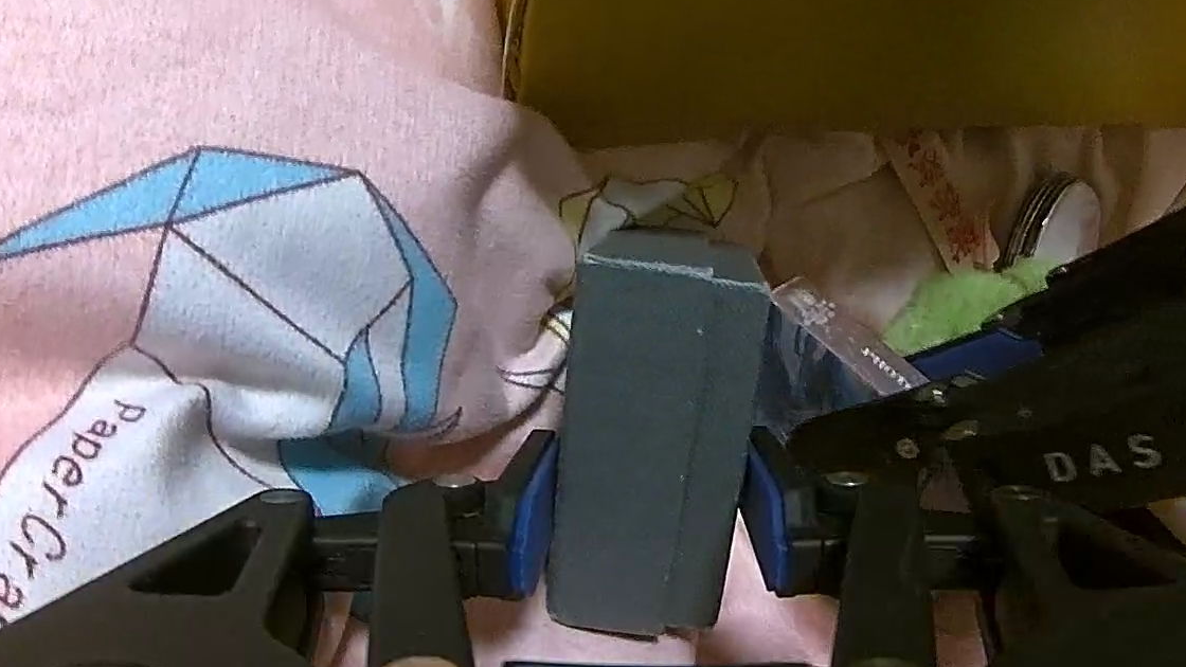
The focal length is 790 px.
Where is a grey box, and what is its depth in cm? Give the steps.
Position in the image: (671, 309)
Edge pixels: (564, 422), (747, 444)
Size in the image = √((747 − 564)² + (444 − 422)²) = 184 px
Physical size ≈ 3.1 cm
Depth = focal length × physical size / size in the image = 790 × 3.1 / 184 = 13.3 cm
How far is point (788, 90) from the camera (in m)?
0.187
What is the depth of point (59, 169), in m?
0.087
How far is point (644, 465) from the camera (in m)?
0.129
